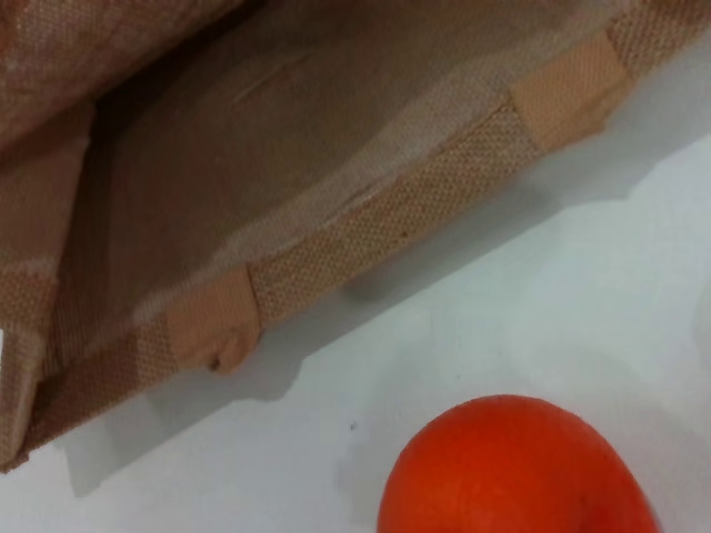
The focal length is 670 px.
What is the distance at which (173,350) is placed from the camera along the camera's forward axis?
25.2cm

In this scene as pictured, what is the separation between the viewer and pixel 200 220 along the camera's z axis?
0.949 ft

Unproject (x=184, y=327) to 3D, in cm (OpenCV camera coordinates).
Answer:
(-6.7, 2.2, 25.5)

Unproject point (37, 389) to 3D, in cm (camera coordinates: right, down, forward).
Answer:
(-13.1, 4.9, 27.3)

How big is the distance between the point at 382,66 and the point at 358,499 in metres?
0.17

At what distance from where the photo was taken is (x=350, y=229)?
245mm

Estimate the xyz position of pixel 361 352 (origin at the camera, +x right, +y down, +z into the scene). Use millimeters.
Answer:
(-1, 34, 269)

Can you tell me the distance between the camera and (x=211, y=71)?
1.076 feet

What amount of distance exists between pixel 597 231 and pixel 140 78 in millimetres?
234

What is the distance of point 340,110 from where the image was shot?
0.28m

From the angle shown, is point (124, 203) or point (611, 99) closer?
point (611, 99)

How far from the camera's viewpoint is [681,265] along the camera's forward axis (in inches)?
9.49

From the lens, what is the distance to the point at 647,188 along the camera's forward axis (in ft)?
0.84

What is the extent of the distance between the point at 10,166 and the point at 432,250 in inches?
6.76

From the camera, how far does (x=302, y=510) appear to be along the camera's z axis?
0.25 metres

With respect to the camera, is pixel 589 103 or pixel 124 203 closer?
pixel 589 103

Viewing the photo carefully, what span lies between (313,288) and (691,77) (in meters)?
0.17

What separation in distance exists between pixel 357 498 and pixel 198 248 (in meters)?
0.12

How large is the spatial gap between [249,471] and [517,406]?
121mm

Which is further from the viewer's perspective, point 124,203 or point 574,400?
point 124,203

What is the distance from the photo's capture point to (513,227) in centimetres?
26.8
